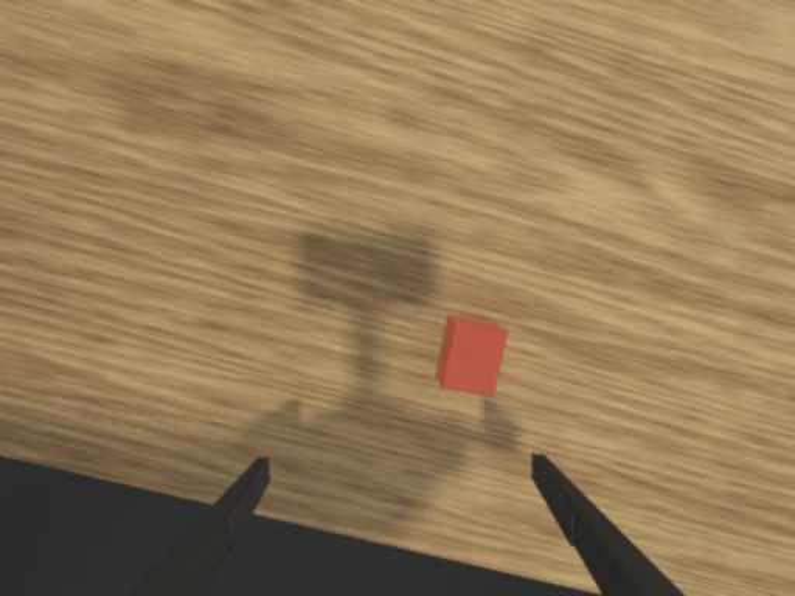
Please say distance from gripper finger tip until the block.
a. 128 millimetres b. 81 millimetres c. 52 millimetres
b

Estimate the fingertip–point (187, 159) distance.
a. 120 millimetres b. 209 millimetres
b

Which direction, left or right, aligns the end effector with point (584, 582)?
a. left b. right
b

